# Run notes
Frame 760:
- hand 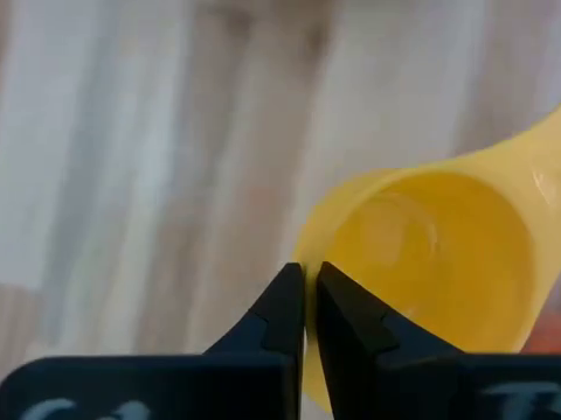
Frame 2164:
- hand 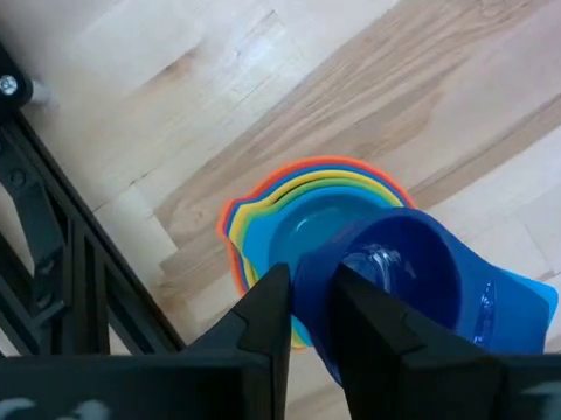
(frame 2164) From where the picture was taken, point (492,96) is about 200 mm away.
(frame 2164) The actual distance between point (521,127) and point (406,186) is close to 66 mm.
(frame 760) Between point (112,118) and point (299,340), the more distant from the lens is point (112,118).
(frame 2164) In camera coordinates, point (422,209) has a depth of 211 mm.
